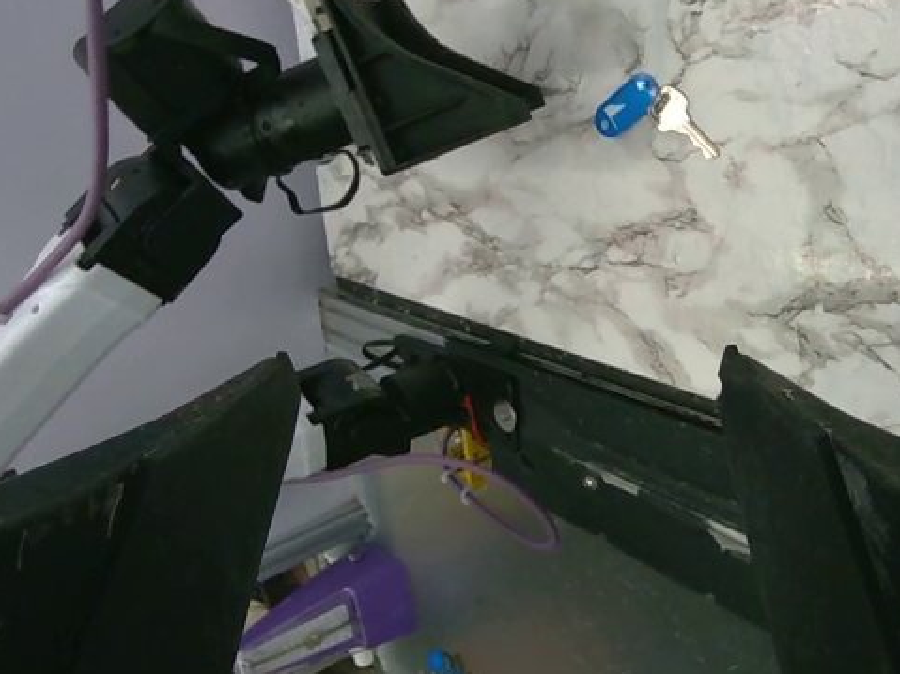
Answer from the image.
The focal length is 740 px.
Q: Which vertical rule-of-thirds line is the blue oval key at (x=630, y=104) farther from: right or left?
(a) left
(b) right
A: a
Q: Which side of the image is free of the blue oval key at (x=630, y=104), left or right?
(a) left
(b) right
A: a
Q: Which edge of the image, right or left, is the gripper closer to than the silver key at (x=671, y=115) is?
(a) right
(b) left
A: b
